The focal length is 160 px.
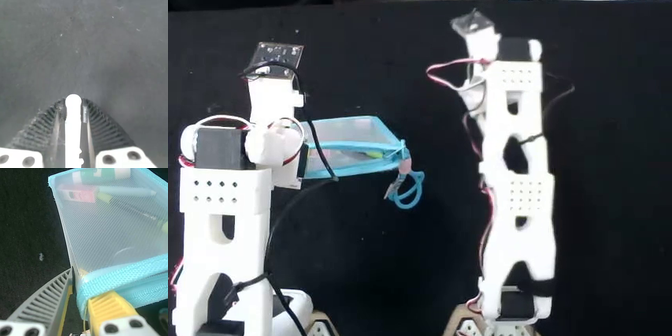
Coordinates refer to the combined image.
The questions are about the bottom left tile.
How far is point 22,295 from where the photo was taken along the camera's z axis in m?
0.283

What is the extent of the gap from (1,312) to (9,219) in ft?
0.534

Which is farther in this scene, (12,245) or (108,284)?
(12,245)

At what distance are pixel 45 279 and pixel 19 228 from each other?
0.096 metres

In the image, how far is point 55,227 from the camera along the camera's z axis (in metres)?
0.268

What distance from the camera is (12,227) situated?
0.891 feet

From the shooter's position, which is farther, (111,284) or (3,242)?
(3,242)

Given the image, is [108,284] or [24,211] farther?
[24,211]

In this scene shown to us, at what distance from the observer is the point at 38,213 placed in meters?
0.267

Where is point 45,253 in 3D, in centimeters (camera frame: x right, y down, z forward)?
(-6.6, 0.3, 27.3)

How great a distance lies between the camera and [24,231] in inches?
10.68

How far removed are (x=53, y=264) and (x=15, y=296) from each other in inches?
3.41

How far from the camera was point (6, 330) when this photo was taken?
2.81 inches

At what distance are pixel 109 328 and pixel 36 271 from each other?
8.78 inches

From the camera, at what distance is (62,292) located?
10.1 cm

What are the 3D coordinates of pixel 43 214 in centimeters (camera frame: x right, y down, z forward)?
(-6.7, -6.2, 26.7)

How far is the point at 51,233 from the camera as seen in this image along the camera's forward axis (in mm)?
269
